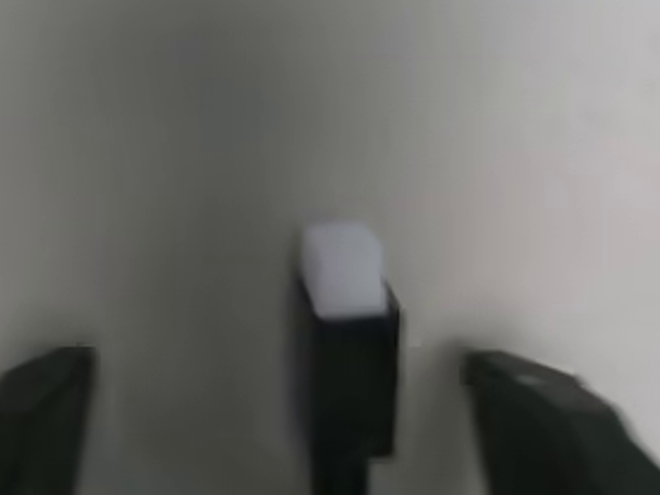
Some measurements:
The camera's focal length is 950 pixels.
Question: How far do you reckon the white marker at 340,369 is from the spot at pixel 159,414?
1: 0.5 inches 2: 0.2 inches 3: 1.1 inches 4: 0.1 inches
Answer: 3

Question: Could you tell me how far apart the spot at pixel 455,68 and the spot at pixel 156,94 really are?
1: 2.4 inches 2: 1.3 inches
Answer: 2

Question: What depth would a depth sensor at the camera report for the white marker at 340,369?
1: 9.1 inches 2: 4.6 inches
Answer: 2

